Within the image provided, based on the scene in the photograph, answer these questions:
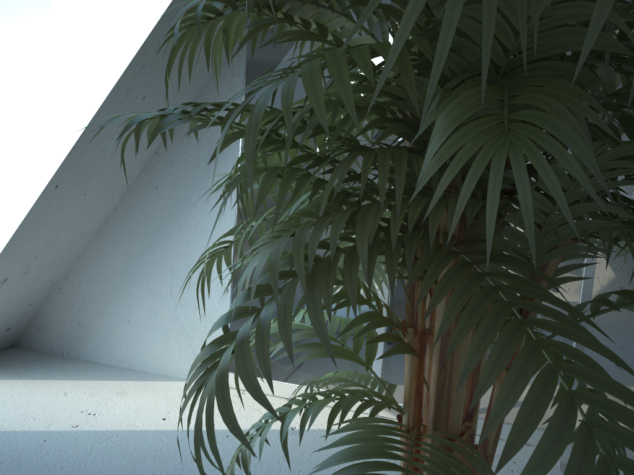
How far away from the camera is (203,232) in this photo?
211cm

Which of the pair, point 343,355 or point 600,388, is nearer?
point 600,388

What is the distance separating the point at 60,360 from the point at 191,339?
0.59m

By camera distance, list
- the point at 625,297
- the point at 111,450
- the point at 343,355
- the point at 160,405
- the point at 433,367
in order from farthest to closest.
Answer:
1. the point at 160,405
2. the point at 111,450
3. the point at 343,355
4. the point at 433,367
5. the point at 625,297

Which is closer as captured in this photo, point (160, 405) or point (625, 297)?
point (625, 297)

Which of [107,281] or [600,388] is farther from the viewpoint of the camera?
[107,281]

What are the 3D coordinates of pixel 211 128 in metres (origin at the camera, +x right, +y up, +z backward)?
(-0.40, 0.41, -2.06)

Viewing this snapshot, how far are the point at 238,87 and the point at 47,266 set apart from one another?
1.02m

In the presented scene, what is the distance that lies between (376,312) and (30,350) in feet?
7.05

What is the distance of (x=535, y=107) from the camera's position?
1.83ft

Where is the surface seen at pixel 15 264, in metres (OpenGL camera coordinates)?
(-1.07, -0.10, -1.95)

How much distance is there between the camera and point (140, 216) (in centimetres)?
218

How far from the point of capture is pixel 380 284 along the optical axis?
3.45 ft

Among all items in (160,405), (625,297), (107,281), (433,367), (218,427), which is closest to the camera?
(625,297)

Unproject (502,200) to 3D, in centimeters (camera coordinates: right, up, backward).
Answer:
(19, 4, -56)

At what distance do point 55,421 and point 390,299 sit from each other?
1162mm

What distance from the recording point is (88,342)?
229 centimetres

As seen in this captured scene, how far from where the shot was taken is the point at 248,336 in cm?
50

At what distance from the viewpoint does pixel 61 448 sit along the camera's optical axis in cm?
158

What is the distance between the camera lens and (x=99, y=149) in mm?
1847

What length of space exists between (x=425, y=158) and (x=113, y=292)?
6.61 ft

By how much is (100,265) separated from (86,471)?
968 mm

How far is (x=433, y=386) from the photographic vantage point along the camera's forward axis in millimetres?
667
